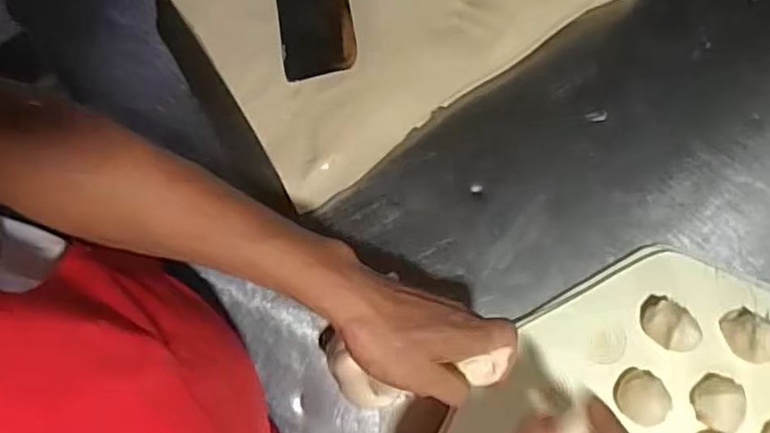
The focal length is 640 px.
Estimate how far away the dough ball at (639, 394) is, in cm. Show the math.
Edge pixels: (642, 369), (643, 426)
True size ≈ 5.1 cm
Apparent size = √((643 − 642)² + (426 − 369)²) = 57 px
Depth = focal length × true size ÷ apparent size = 640 × 5.1 ÷ 57 = 57.3 cm
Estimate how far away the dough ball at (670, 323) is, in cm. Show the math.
Edge pixels: (641, 306), (698, 343)
True size ≈ 6.3 cm
Apparent size = √((698 − 641)² + (343 − 306)²) = 68 px
Depth = focal length × true size ÷ apparent size = 640 × 6.3 ÷ 68 = 59.3 cm
